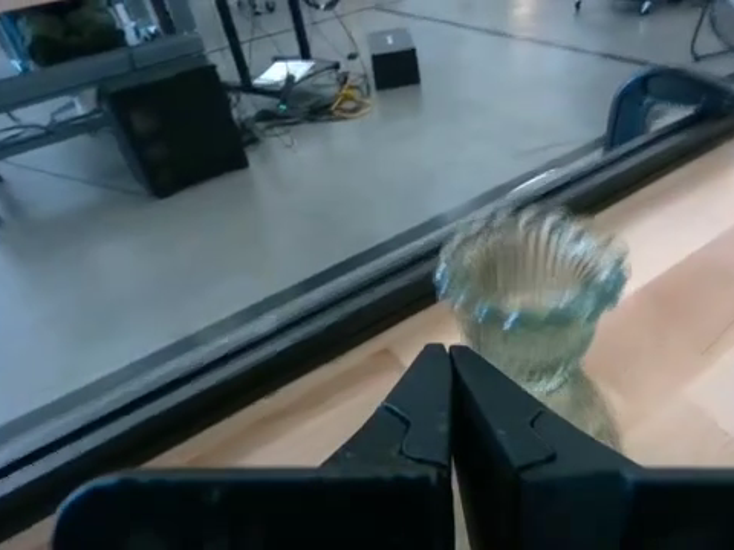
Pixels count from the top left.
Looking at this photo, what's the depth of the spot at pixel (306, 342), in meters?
Roughly 0.22 m.
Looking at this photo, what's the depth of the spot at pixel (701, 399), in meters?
Roughly 0.17 m.
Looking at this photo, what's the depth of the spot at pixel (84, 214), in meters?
Roughly 2.56 m.
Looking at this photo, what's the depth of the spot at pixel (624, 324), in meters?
Roughly 0.21 m.
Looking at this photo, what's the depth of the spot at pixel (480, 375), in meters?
Roughly 0.09 m.
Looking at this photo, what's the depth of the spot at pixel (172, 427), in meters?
Roughly 0.20 m.
